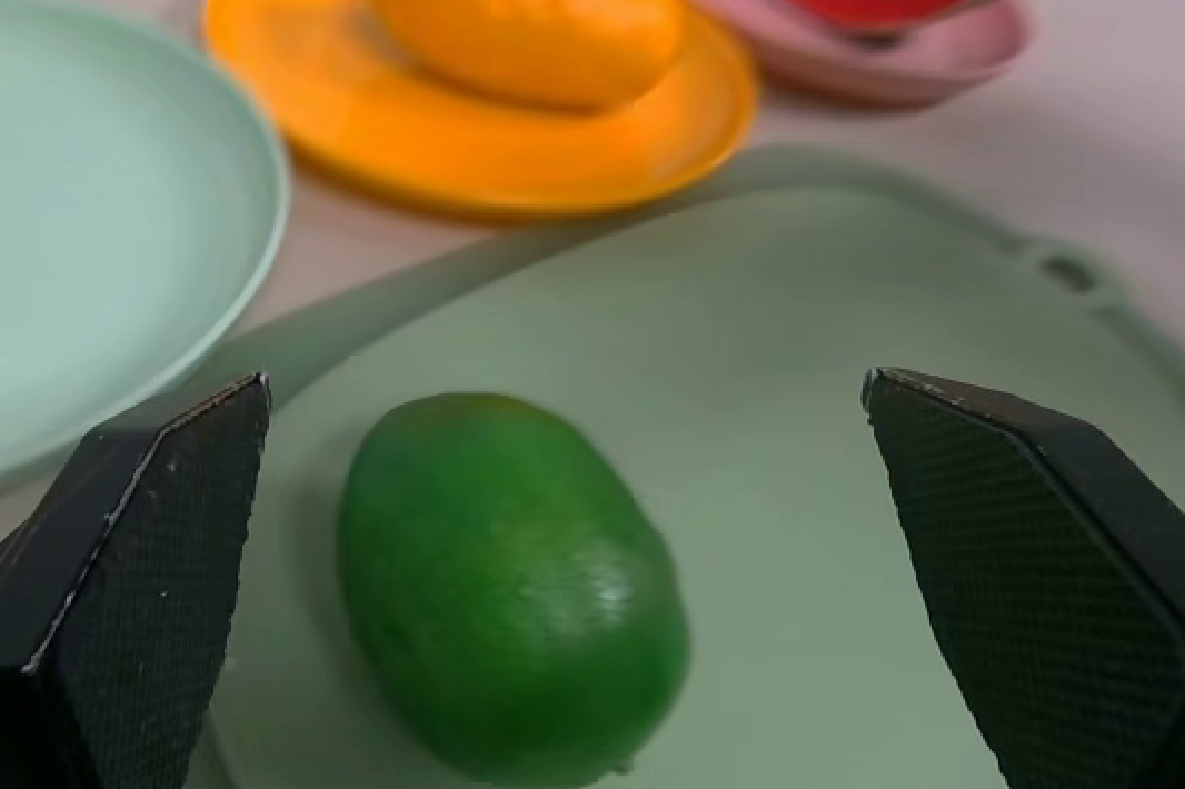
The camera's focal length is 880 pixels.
Operator: The green lime — how wide is it in reality? Report lengths in centimeters. Format: JSON
Robot: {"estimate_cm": 5.4}
Operator: Along the viewing direction, how far away is the green lime? Report lengths in centimeters. Format: JSON
Robot: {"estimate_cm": 14.0}
